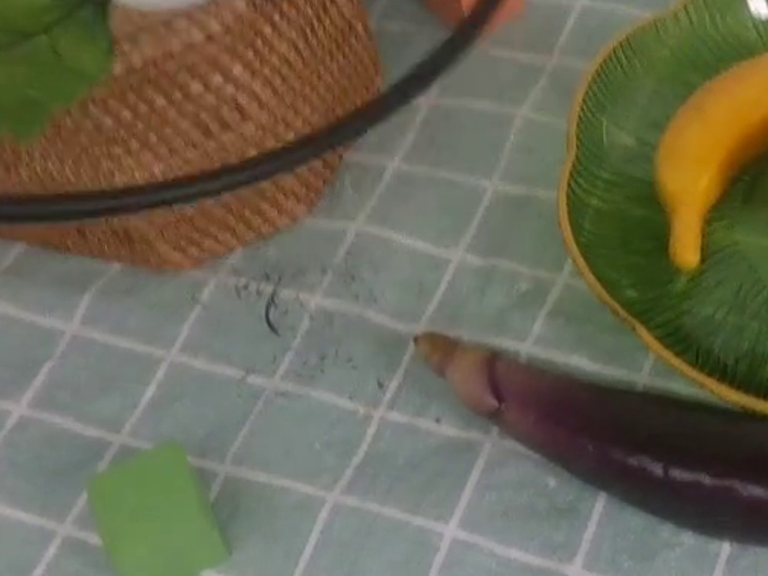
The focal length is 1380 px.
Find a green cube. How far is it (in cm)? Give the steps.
Pixel: (157, 529)
Opposite edges: (104, 544), (207, 497)
Size in pixels = √((207 - 104)² + (544 - 497)²) = 113 px
Actual size ≈ 3.8 cm
Depth = focal length × actual size / size in pixels = 1380 × 3.8 / 113 = 46.4 cm
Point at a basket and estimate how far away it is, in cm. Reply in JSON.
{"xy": [246, 69], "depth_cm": 54.0}
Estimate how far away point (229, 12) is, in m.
0.519
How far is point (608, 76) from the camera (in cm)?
59.1
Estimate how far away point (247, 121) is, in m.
0.557
